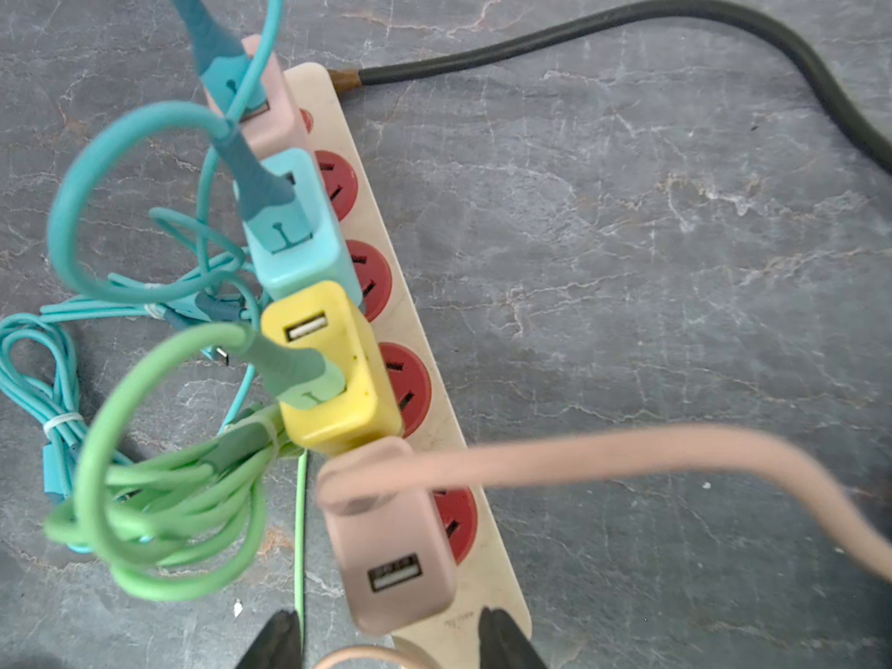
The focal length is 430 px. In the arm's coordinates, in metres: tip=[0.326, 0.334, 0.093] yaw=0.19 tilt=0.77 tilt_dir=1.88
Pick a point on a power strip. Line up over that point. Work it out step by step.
Power strip: pixel (443, 640)
Spot straight below the gripper: (392, 629)
Offset right in the picture: about 0.011 m
Offset up in the picture: about -0.012 m
Picture right, in the arm's axes = (cos(yaw), sin(yaw)) = (cos(0.19), sin(0.19)) = (0.982, 0.189)
Picture up, in the arm's axes = (-sin(yaw), cos(yaw)) = (-0.189, 0.982)
Move = offset right * picture right + offset up * picture up = 0.011 * (0.982, 0.189) + (-0.012) * (-0.189, 0.982) = (0.013, -0.010) m
Target = tip + move = (0.326, 0.334) + (0.013, -0.010) = (0.339, 0.324) m
Distance to move = sqrt(0.013^2 + (-0.010)^2) = 0.016 m
Lined up to begin with (within 0.02 m)? 0.016 < 0.02, so yes
